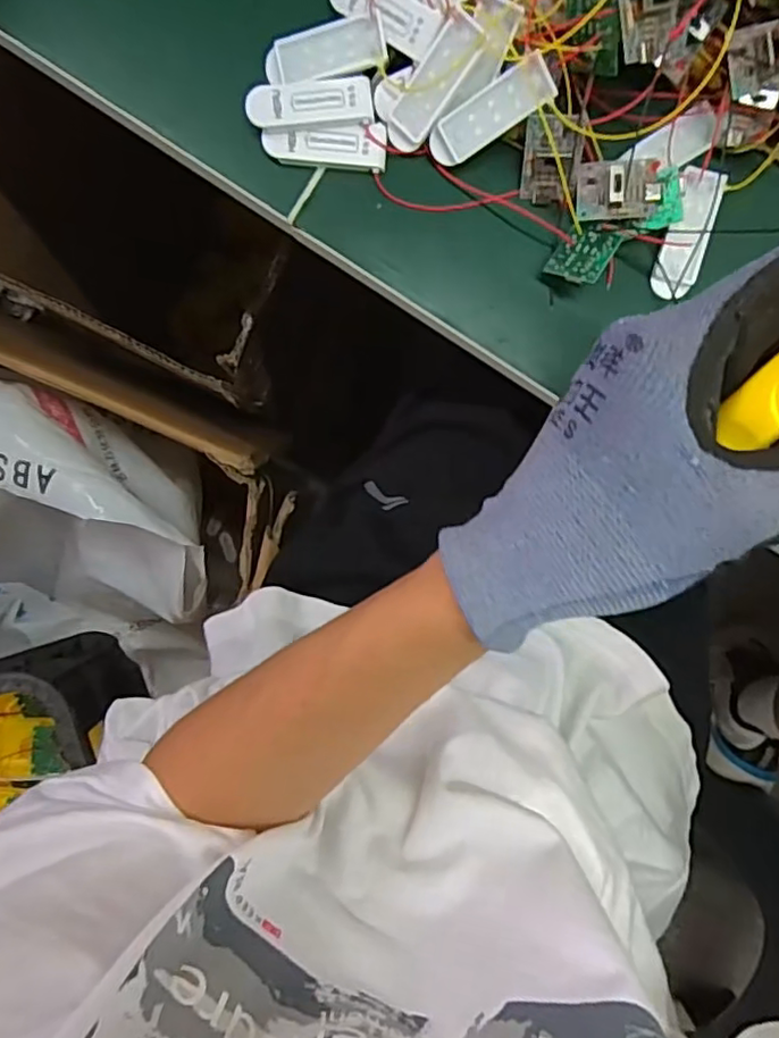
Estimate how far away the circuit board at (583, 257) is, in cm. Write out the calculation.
Edges: (541, 274), (624, 236)
Physical size ~ 4.3 cm
Size in the image = sqrt((624 - 541)**2 + (274 - 236)**2) = 91 px
Focal length ~ 670 px
Distance from the camera = focal length * physical size / size in the image = 670 * 4.3 / 91 = 31.7 cm
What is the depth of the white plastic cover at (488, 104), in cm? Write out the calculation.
Edges: (430, 153), (549, 70)
Physical size ~ 6.5 cm
Size in the image = sqrt((549 - 430)**2 + (153 - 70)**2) = 145 px
Distance from the camera = focal length * physical size / size in the image = 670 * 6.5 / 145 = 30.0 cm
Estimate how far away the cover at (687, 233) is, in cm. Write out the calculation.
Edges: (706, 169), (667, 301)
Physical size ~ 6.5 cm
Size in the image = sqrt((706 - 667)**2 + (301 - 169)**2) = 138 px
Distance from the camera = focal length * physical size / size in the image = 670 * 6.5 / 138 = 31.6 cm
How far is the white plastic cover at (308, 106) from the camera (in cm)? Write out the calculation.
Edges: (244, 109), (372, 97)
Physical size ~ 5.8 cm
Size in the image = sqrt((372 - 244)**2 + (109 - 97)**2) = 129 px
Distance from the camera = focal length * physical size / size in the image = 670 * 5.8 / 129 = 30.1 cm
